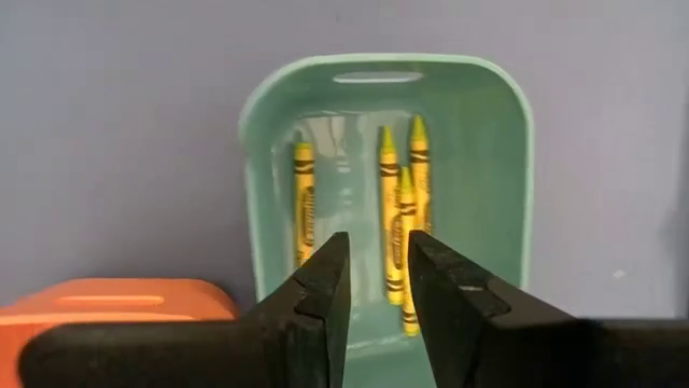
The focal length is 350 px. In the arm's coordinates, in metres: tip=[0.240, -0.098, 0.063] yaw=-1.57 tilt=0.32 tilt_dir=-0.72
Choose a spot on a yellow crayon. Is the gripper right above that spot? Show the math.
Yellow crayon: at (391, 221)
Spot straight below the gripper: (336, 217)
Gap right in the image: about 0.027 m
Gap up in the image: about -0.002 m
Image right, in the arm's axes = (cos(yaw), sin(yaw)) = (cos(-1.57), sin(-1.57)) = (0.001, -1.000)
Image up, in the arm's axes = (-sin(yaw), cos(yaw)) = (1.000, 0.001)
Move = gap right * image right + gap up * image up = 0.027 * (0.001, -1.000) + (-0.002) * (1.000, 0.001) = (-0.002, -0.027) m
New position = tip + move = (0.240, -0.098) + (-0.002, -0.027) = (0.238, -0.125) m
Length of the move = sqrt((-0.002)^2 + (-0.027)^2) = 0.027 m
Lined up (within 0.02 m)? 0.027 >= 0.02, so no
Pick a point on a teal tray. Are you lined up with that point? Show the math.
Teal tray: at (334, 96)
Spot straight below the gripper: (336, 217)
Gap right in the image: about -0.003 m
Gap up in the image: about 0.057 m
Image right, in the arm's axes = (cos(yaw), sin(yaw)) = (cos(-1.57), sin(-1.57)) = (0.001, -1.000)
Image up, in the arm's axes = (-sin(yaw), cos(yaw)) = (1.000, 0.001)
Move = gap right * image right + gap up * image up = -0.003 * (0.001, -1.000) + 0.057 * (1.000, 0.001) = (0.057, 0.003) m
New position = tip + move = (0.240, -0.098) + (0.057, 0.003) = (0.297, -0.095) m
Length of the move = sqrt(0.057^2 + 0.003^2) = 0.057 m
Lined up (within 0.02 m)? 0.057 >= 0.02, so no
